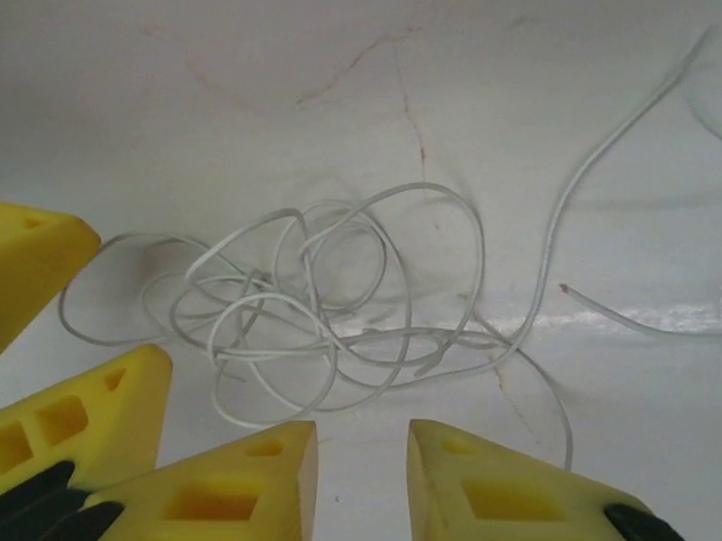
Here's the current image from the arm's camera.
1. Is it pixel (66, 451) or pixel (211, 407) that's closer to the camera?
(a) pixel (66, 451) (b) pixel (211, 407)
(a)
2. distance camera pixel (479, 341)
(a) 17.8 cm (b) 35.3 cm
(a)
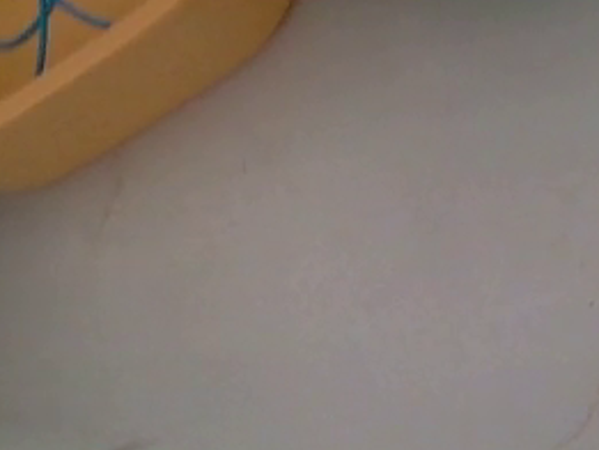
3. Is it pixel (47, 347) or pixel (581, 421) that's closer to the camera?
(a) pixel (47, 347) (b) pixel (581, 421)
(b)
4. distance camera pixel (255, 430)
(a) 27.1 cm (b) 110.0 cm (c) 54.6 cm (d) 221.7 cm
(a)
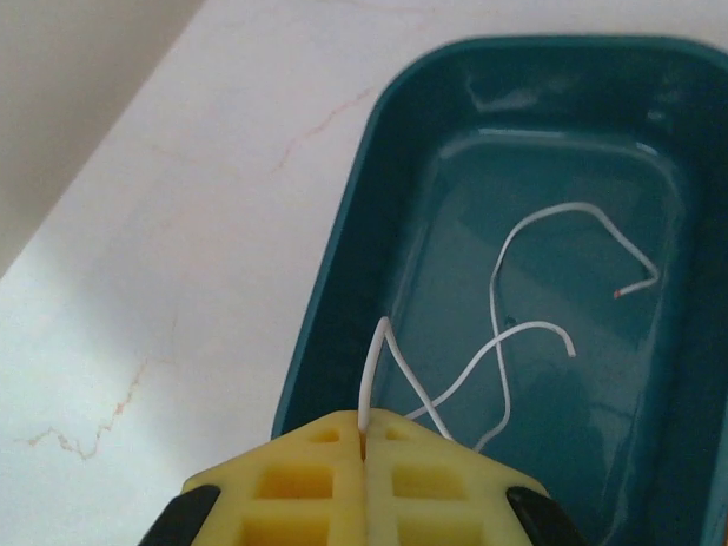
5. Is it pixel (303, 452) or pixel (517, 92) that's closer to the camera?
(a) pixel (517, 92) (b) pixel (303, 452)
(b)
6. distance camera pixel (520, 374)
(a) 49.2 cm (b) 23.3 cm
(b)
